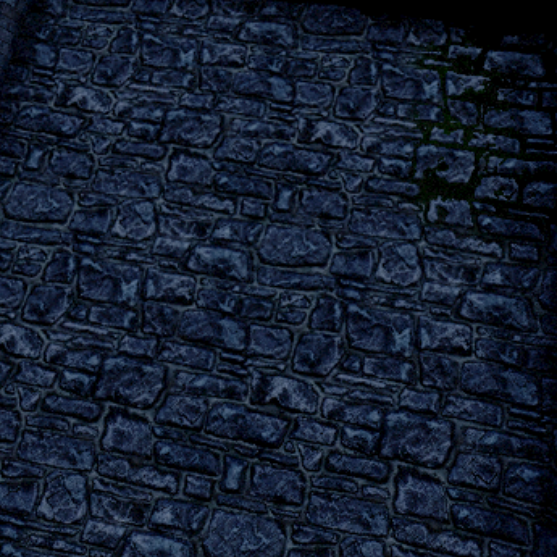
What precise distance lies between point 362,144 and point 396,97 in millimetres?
874

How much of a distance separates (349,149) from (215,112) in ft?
6.37

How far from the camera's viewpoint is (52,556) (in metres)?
6.23

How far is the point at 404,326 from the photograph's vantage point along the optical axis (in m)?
6.85

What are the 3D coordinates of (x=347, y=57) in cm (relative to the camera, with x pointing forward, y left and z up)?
(725, -99, 322)

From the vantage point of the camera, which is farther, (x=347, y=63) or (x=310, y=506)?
(x=347, y=63)

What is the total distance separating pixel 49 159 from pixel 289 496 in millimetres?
5312

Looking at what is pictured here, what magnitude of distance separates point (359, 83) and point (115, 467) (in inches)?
235

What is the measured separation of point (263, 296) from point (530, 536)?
3951 mm

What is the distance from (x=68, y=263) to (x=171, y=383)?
2.06 meters

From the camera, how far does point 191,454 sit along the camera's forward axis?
6475 millimetres

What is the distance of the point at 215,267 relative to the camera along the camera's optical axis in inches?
266

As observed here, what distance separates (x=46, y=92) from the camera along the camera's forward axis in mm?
6860

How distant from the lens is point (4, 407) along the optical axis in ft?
20.9

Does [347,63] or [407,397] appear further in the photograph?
[347,63]

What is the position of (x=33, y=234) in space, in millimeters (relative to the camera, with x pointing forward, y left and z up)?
(6620, 3311, 592)

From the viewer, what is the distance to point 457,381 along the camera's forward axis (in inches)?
269

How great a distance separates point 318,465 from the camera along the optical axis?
6583 millimetres

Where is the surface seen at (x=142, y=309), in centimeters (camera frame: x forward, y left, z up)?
(662, 177, -37)

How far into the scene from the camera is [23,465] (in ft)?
20.7
